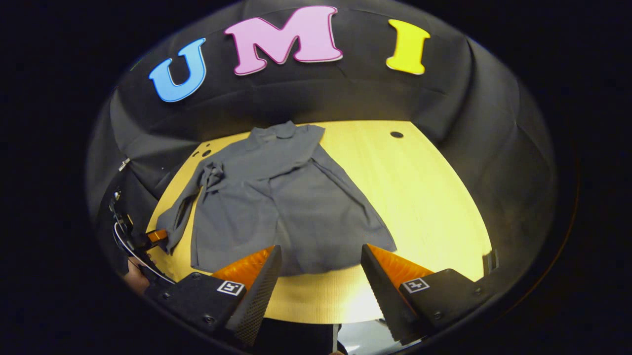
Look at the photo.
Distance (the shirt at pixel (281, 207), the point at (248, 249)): 0.14 metres
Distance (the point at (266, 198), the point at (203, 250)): 0.23 metres
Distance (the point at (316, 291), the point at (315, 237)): 0.13 metres
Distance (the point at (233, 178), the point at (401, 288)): 0.50 metres
